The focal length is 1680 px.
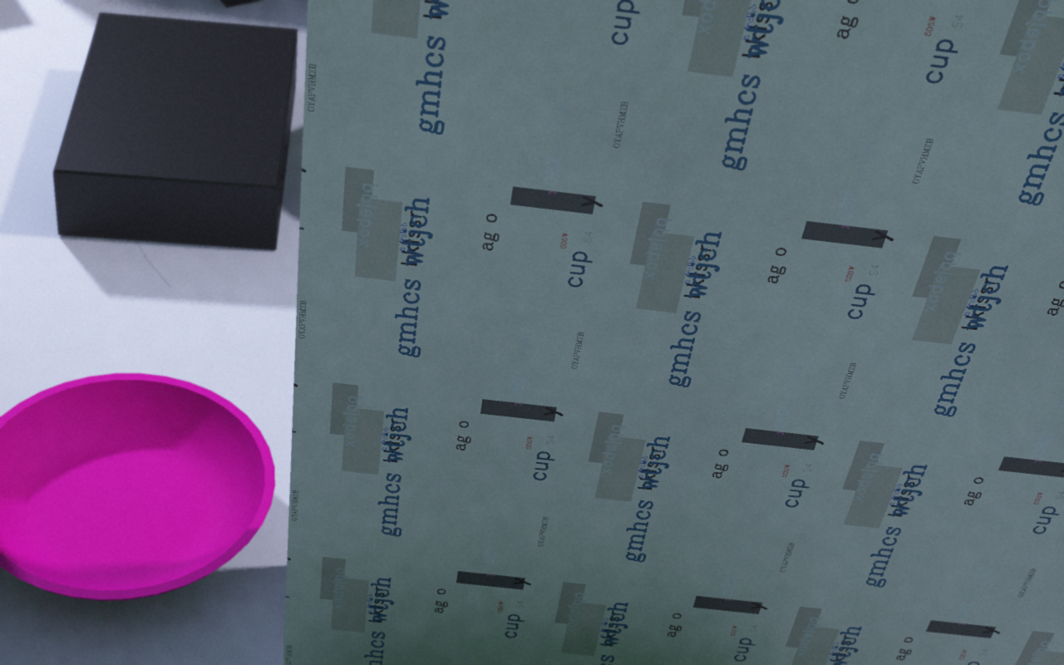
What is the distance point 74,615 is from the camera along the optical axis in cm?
46.2

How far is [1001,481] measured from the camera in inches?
14.84

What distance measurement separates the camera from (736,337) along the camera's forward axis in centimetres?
35.0

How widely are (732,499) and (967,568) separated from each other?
0.201 feet

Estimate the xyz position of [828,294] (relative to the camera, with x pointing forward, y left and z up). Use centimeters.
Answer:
(34.2, -6.0, 0.8)

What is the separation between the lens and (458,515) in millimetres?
390

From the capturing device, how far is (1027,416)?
0.363 m

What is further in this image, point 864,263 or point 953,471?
point 953,471

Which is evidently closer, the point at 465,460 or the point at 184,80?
the point at 465,460

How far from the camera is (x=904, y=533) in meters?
0.389

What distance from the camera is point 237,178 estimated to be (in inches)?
22.37

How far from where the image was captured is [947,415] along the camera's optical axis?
0.364m

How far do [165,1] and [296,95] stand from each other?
0.275ft

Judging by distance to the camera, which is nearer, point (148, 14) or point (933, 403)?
point (933, 403)

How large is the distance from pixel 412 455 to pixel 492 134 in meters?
0.090

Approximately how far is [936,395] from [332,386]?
130mm

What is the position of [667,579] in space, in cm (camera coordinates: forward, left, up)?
(40.3, -3.3, -5.9)
